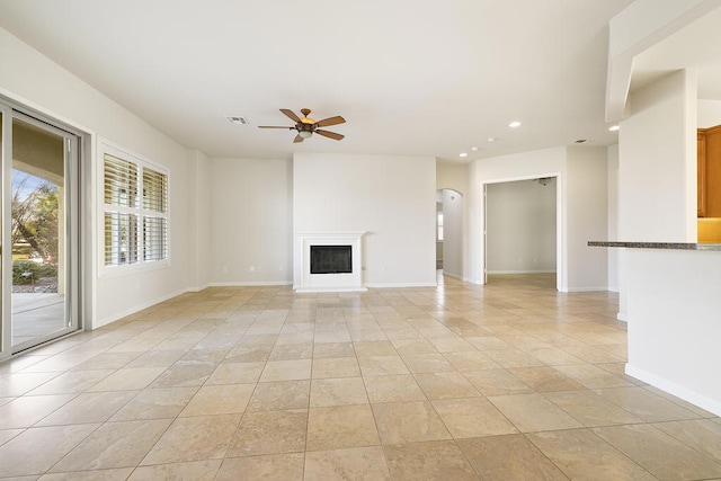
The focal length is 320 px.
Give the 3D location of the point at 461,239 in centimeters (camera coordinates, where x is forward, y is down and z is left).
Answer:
(865, -3, -276)

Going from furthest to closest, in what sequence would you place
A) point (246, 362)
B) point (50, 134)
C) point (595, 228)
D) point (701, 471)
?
point (595, 228)
point (50, 134)
point (246, 362)
point (701, 471)

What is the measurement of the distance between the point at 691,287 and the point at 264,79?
4.44 meters

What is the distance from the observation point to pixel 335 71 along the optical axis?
3.58m

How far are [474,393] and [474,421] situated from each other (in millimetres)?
386

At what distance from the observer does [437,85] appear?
3904 millimetres

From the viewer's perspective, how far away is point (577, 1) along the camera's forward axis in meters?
2.50

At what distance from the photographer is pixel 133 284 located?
4.98 metres

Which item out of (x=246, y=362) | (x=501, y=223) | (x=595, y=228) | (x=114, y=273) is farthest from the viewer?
(x=501, y=223)

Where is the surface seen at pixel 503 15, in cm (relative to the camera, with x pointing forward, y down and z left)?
(267, -190, -120)

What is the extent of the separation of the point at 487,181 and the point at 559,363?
561 cm

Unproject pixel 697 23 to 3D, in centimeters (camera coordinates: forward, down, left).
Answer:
(217, -149, -232)

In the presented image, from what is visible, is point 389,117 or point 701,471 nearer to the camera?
point 701,471

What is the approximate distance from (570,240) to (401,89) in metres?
5.21

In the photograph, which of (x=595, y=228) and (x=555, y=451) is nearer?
(x=555, y=451)

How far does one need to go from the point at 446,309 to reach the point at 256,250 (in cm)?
474

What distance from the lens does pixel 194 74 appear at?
3.65 m

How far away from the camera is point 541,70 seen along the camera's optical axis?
3.58 meters

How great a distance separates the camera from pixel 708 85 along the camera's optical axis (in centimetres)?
318

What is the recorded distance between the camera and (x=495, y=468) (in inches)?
63.1

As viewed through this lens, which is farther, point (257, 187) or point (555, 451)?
point (257, 187)

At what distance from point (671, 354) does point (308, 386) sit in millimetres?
2786

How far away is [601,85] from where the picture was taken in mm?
3900
